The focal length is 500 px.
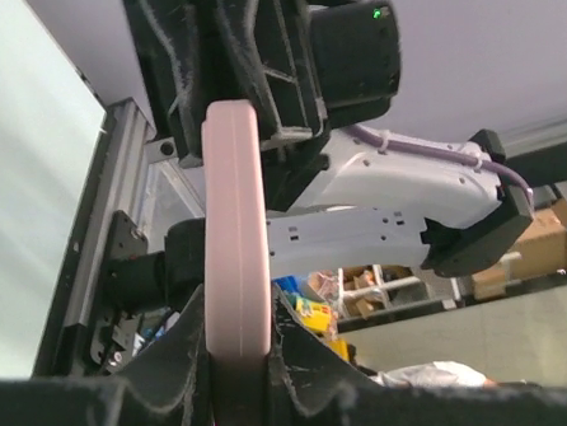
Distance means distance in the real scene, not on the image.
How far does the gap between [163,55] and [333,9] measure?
12.1cm

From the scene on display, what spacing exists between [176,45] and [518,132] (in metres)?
0.790

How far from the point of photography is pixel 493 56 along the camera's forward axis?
0.735 metres

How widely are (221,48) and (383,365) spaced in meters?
4.676

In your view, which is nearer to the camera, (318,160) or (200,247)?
(318,160)

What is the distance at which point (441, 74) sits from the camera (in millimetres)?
749

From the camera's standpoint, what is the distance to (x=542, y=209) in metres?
4.250

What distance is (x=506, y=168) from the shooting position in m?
0.453

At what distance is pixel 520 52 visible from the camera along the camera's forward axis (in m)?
0.733

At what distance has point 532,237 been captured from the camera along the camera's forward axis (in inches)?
155.40

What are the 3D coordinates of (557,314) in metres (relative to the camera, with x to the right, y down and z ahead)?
(2.250, 0.844, 4.222)

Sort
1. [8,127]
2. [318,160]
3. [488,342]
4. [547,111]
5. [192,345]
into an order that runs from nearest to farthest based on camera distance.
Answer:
1. [192,345]
2. [318,160]
3. [8,127]
4. [547,111]
5. [488,342]

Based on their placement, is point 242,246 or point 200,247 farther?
point 200,247

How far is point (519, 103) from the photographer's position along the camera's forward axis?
0.800 metres

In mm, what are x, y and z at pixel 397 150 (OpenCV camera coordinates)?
(89, -49, 402)

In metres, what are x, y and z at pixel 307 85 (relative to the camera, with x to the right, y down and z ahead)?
(0.009, -0.053, 0.210)

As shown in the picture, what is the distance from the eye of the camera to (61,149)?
0.527 meters

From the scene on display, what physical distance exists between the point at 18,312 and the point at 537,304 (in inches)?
178.76

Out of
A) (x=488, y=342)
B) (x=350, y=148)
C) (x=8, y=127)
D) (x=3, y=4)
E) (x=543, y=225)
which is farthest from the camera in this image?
(x=488, y=342)

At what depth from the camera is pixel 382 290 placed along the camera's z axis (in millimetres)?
4387

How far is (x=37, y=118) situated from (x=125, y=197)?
0.155 metres

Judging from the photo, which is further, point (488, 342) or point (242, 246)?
point (488, 342)

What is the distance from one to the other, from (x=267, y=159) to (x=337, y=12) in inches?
3.72
